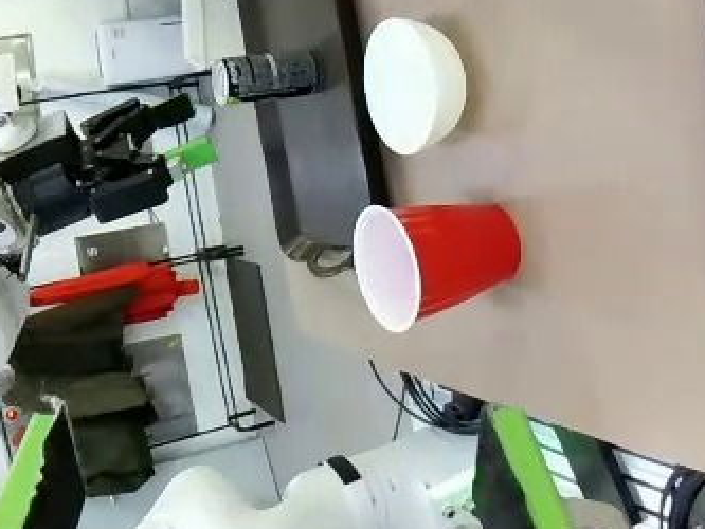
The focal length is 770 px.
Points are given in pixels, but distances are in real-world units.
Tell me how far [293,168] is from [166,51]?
10.644 feet

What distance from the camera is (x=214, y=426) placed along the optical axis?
4777 millimetres

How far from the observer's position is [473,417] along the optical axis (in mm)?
945

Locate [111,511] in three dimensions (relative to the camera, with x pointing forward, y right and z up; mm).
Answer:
(4455, -1463, -1559)

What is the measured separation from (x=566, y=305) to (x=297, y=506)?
477 mm

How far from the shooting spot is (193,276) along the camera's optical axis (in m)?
4.487

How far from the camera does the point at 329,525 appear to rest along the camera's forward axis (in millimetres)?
888

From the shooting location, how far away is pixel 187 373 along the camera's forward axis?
15.215 feet

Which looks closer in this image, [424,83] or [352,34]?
[424,83]

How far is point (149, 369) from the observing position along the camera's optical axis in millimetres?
4531

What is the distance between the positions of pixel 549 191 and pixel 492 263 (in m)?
0.074

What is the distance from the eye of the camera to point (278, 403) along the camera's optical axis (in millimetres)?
4641

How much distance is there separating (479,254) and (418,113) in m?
0.128

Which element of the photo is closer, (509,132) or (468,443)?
(509,132)

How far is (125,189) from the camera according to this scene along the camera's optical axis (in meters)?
0.582

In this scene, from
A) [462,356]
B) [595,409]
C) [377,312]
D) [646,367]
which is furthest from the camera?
[462,356]

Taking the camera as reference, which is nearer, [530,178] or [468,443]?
[530,178]

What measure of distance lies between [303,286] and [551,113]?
55.7cm

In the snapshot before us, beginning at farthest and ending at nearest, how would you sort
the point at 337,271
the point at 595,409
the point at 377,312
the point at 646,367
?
the point at 337,271, the point at 377,312, the point at 595,409, the point at 646,367

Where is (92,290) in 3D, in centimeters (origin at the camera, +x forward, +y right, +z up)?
(402.3, -141.4, -15.6)

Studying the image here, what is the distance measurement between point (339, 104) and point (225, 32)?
9.176 feet

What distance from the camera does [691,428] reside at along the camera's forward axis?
0.469m

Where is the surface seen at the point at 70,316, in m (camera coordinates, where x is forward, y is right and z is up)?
(3.985, -1.524, -0.298)
